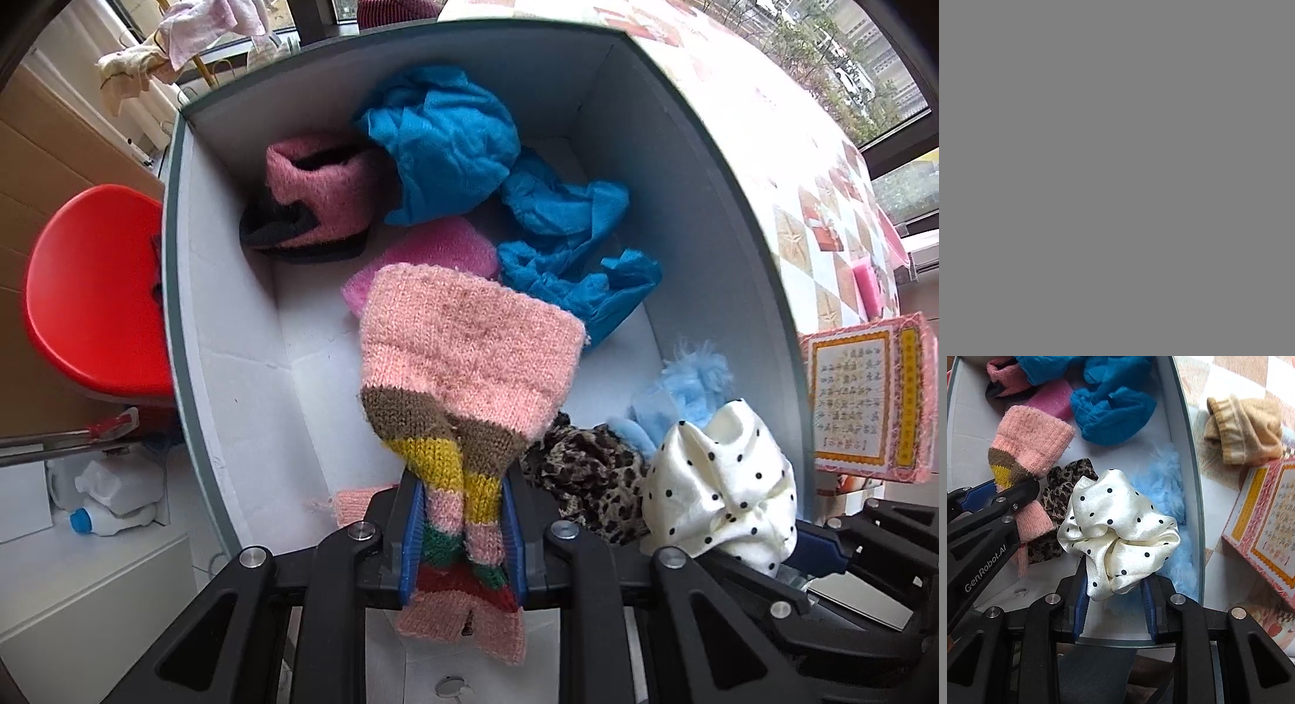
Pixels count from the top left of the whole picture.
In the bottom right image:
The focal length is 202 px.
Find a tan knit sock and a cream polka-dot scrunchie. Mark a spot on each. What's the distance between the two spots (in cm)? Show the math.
Tan knit sock: pixel (1245, 429), depth ≈ 12.5 cm
Cream polka-dot scrunchie: pixel (1118, 521), depth ≈ 9.2 cm
Difference in the image plane ≈ 12.1 cm
Depth difference = 12.5 − 9.2 = 3.3 cm
Straight-line distance = √(difference in the image plane² + depth difference²) = √(12.1² + 3.3²) = 12.5 cm
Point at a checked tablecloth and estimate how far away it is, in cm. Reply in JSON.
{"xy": [1229, 361], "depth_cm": 15.0}
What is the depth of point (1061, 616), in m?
0.071
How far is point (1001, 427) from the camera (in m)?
0.143
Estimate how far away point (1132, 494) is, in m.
0.099
